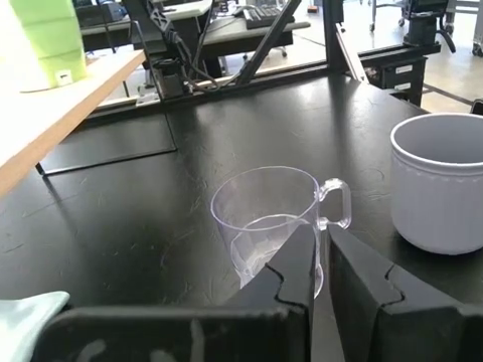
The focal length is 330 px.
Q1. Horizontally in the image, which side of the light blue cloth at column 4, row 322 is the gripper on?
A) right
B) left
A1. A

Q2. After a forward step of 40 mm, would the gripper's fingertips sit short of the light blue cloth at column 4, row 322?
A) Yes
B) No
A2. A

